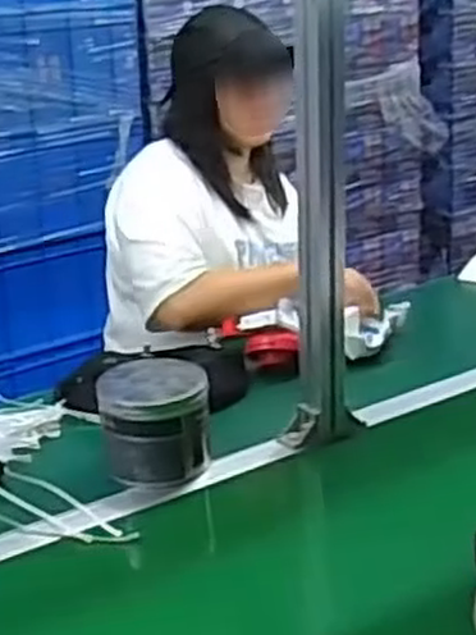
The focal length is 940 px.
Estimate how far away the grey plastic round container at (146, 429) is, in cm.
113.5
